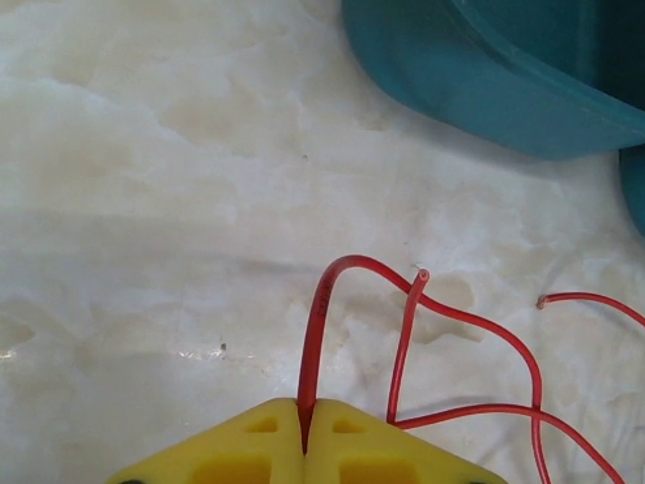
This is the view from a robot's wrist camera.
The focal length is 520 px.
Which is closer to the camera if you compare pixel (498, 1) and pixel (51, 302)? -> pixel (51, 302)
am i right that pixel (259, 342) is further from camera than pixel (499, 354)
Reply YES or NO. -> NO
Depth estimate for pixel (516, 185), please. -> approx. 23.5 cm
